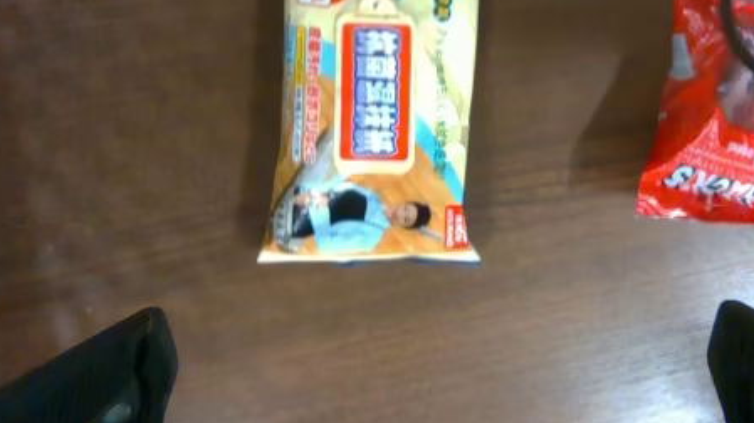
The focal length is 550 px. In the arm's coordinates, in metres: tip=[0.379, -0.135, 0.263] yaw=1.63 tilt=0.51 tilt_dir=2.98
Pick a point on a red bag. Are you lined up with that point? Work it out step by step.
Red bag: at (711, 126)
Going straight down, the gripper lands at: (397, 216)
Gap right in the picture ~ 0.199 m
Gap up in the picture ~ 0.055 m
Picture right, in the arm's axes = (cos(yaw), sin(yaw)) = (cos(1.63), sin(1.63)) = (-0.059, 0.998)
Picture up, in the arm's axes = (-sin(yaw), cos(yaw)) = (-0.998, -0.059)
Move = gap right * picture right + gap up * picture up = 0.199 * (-0.059, 0.998) + 0.055 * (-0.998, -0.059) = (-0.067, 0.195) m
New position = tip + move = (0.379, -0.135) + (-0.067, 0.195) = (0.312, 0.060) m
Length of the move = sqrt((-0.067)**2 + 0.195**2) = 0.206 m
Lined up (within 0.02 m)? 0.206 >= 0.02, so no
